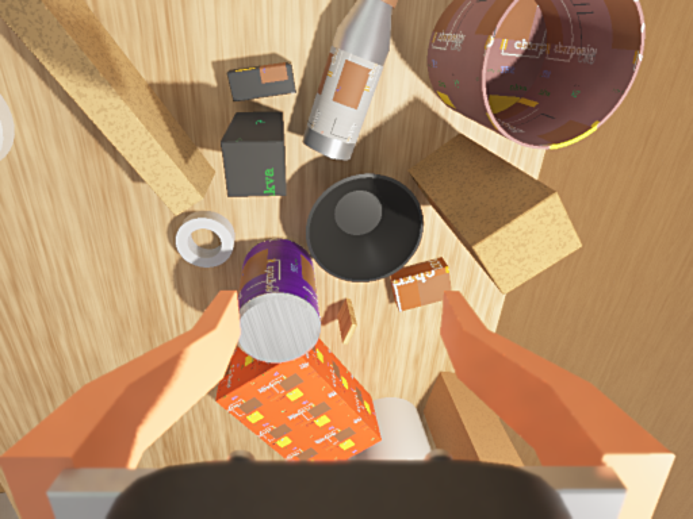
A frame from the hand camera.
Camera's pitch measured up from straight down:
30 deg
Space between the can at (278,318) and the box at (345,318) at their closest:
4.7cm
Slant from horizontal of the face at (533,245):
0 deg
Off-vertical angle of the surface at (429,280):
89 deg
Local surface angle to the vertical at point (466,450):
0 deg
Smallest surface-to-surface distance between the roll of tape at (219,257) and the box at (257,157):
6.2cm
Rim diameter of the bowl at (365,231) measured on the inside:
10.4cm
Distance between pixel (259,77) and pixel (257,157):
9.3cm
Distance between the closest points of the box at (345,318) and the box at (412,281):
4.8cm
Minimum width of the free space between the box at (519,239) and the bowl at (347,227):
0.9cm
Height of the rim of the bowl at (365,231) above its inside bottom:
4.4cm
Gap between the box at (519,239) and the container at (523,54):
1.6cm
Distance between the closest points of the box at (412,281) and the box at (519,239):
6.3cm
